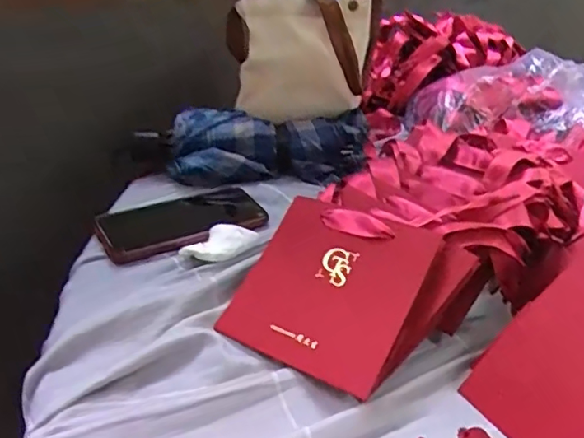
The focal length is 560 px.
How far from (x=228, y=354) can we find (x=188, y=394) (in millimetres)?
45

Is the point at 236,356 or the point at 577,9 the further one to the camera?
the point at 577,9

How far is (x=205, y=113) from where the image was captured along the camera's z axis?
65.6cm

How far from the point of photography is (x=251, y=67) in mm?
659

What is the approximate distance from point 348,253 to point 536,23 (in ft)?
3.45

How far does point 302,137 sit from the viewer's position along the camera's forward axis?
65.7 cm

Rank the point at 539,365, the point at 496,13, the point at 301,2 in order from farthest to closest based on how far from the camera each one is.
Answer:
1. the point at 496,13
2. the point at 301,2
3. the point at 539,365

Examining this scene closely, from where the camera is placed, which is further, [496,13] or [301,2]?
[496,13]

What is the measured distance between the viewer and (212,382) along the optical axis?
0.40m

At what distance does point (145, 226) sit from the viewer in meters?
0.59

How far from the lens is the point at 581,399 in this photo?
1.241ft

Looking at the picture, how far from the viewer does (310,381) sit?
0.41 meters

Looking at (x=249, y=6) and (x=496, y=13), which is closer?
(x=249, y=6)

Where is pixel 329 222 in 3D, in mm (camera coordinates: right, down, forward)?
(31, 3, 470)

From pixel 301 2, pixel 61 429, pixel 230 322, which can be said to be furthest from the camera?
pixel 301 2

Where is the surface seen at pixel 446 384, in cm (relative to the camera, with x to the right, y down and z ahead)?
(11.5, 12.4, 41.7)

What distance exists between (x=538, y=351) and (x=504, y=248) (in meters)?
0.09

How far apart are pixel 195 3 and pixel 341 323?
1.396ft

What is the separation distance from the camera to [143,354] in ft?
1.33

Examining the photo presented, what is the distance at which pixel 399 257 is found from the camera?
0.43 meters

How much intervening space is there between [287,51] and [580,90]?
1.210ft

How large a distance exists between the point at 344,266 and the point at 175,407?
165mm

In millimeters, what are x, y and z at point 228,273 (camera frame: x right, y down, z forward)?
(-55, 48, 487)
